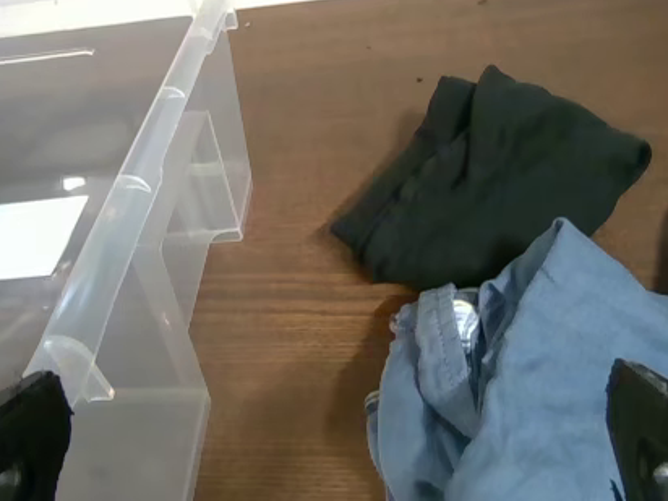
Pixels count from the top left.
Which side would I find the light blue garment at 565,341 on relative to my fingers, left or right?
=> Right.
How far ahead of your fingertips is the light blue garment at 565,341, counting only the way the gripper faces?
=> 81 mm.
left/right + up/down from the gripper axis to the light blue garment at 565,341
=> Right: 89 mm, then down: 51 mm.
